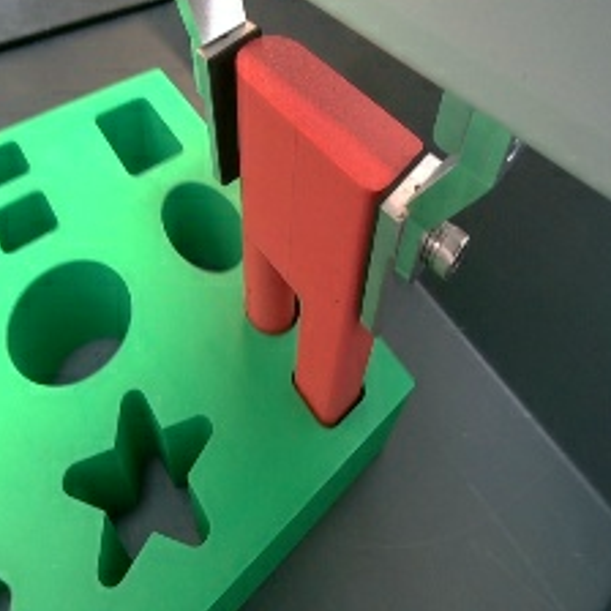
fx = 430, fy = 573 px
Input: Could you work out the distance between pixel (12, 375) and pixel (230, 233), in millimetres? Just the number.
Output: 121
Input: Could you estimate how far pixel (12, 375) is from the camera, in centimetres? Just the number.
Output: 16.8
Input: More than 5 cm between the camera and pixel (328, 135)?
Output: yes
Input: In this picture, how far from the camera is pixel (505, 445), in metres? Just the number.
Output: 0.240
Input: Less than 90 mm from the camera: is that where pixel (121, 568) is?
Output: no
